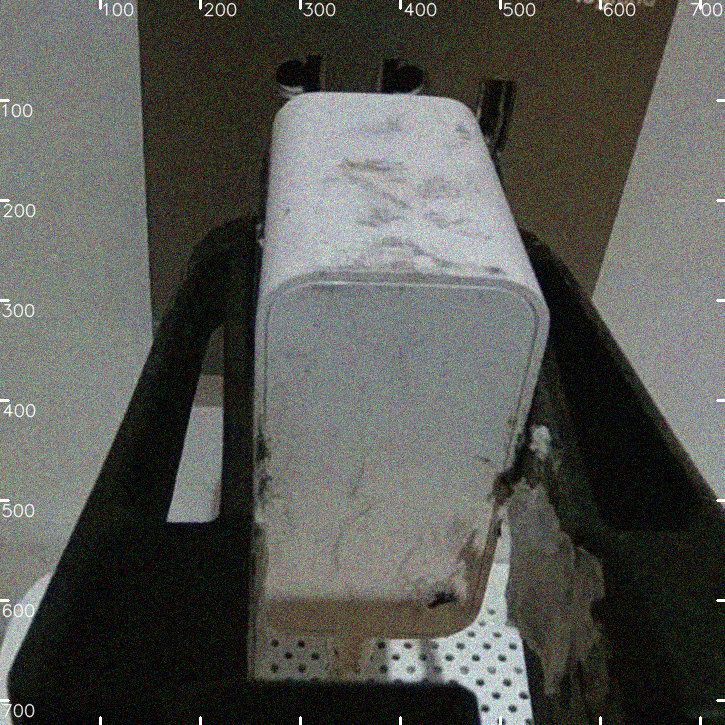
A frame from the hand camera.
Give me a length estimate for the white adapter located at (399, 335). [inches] 3 inches
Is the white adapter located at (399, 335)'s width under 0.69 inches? nope
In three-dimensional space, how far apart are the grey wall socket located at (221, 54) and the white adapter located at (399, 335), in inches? 3 inches
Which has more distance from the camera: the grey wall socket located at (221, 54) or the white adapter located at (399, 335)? the grey wall socket
